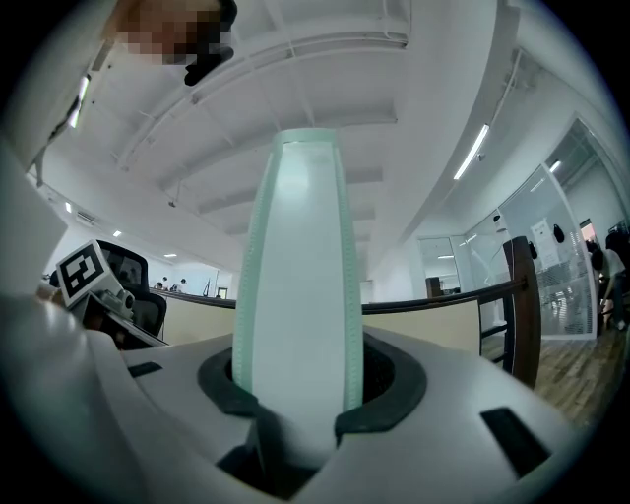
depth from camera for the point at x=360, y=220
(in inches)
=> roughly 168 inches
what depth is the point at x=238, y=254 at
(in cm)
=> roughly 587 centimeters
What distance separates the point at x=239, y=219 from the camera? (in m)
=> roughly 4.49 meters
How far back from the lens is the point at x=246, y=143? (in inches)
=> roughly 89 inches
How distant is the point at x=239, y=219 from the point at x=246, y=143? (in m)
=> roughly 2.68 meters
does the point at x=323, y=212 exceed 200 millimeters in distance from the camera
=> no
